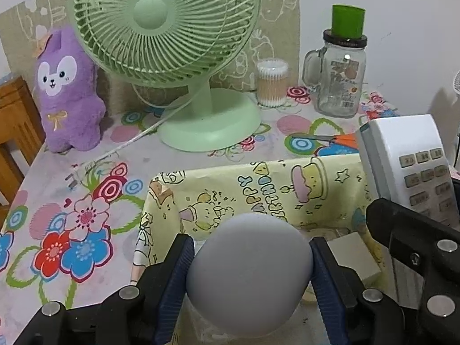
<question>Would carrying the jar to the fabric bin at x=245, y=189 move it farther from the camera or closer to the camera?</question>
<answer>closer</answer>
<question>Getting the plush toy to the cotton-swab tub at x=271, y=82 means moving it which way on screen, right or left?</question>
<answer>right</answer>
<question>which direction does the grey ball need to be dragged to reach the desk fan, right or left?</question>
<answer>left</answer>
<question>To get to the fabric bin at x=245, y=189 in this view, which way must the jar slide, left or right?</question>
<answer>left</answer>
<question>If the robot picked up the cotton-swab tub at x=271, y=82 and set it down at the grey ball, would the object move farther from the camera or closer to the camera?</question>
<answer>closer</answer>
